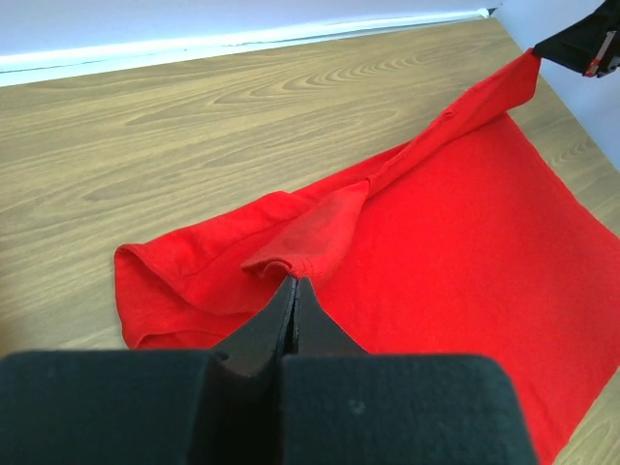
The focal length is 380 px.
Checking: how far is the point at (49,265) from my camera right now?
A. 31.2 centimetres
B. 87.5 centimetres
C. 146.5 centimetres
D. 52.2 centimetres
A. 31.2 centimetres

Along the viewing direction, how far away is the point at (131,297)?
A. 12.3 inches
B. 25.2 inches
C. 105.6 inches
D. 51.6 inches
A. 12.3 inches

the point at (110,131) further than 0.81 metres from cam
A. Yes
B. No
B. No

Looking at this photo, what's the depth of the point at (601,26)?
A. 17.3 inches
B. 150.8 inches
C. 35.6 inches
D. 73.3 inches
A. 17.3 inches

